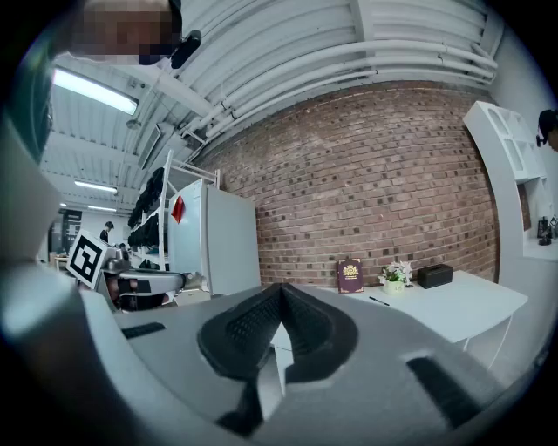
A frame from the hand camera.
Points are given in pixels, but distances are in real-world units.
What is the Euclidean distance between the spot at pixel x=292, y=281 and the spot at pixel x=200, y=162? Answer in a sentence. Between the spot at pixel x=292, y=281 and the spot at pixel x=200, y=162, the distance is 2.190 meters.
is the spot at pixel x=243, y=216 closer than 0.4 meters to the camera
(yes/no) no
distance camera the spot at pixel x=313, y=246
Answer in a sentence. Measured from the camera, the spot at pixel x=313, y=246 is 0.973 meters away.
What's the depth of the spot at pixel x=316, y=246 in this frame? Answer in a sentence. The estimated depth of the spot at pixel x=316, y=246 from the camera is 0.964 meters.
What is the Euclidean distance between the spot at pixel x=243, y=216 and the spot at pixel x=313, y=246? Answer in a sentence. The spot at pixel x=243, y=216 and the spot at pixel x=313, y=246 are 0.584 meters apart.
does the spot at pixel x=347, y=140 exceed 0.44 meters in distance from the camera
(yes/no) yes
